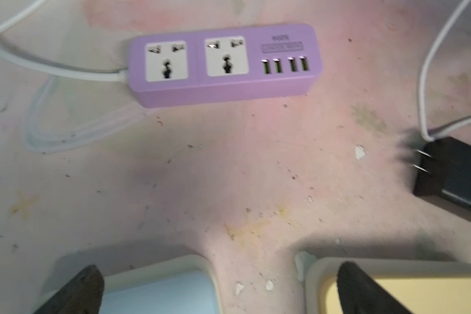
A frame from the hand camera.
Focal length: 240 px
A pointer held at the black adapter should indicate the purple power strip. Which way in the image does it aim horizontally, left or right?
left

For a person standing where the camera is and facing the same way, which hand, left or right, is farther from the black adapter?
left

